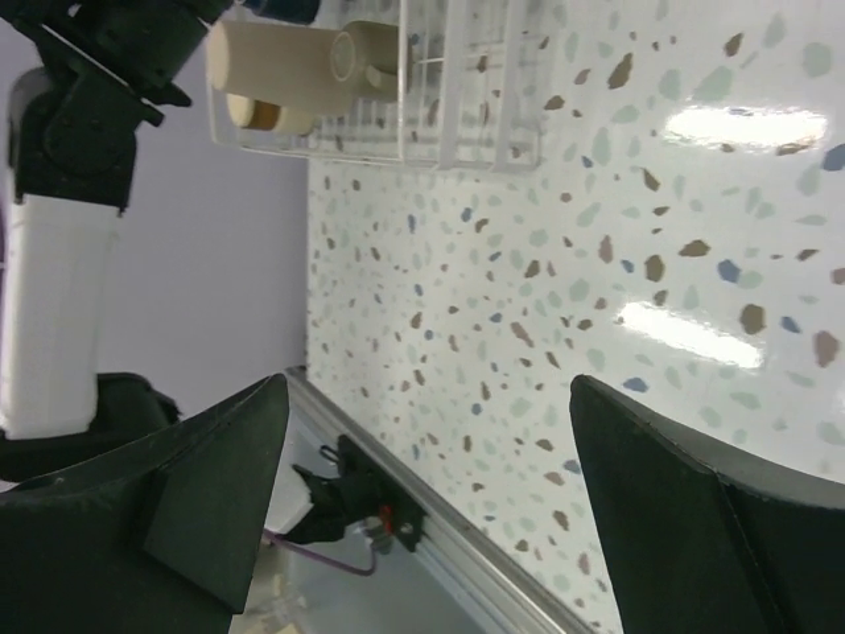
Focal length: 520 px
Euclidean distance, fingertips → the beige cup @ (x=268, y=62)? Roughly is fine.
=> Approximately 447 millimeters
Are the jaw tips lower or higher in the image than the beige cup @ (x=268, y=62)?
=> Lower
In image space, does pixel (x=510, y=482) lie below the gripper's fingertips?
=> Yes
